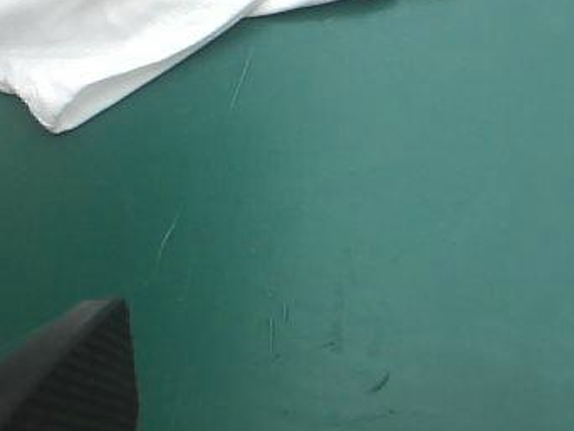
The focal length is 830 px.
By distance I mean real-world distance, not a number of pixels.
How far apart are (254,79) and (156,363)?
0.394 ft

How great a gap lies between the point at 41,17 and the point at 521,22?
0.678 ft

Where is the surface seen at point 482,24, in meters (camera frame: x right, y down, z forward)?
(0.083, -0.081, 0.342)

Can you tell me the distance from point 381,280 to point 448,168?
0.052m

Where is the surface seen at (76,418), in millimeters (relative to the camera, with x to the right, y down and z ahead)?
(-25, 24, 107)

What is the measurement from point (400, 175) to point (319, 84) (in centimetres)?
5.3

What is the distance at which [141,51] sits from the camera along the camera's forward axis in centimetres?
35.9

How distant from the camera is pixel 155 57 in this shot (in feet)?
1.167

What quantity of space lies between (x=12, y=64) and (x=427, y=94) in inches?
6.96

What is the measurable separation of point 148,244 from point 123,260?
11 millimetres

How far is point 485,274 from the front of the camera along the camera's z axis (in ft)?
1.009

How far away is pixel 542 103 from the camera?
1.068 feet

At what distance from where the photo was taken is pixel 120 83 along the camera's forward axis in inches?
14.08

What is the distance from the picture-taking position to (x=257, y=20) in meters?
0.359

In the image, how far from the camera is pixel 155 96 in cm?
35.4

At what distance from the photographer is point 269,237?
1.070ft

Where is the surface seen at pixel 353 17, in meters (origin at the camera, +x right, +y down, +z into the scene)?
(0.028, -0.086, 0.352)

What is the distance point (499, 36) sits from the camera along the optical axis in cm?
33.9
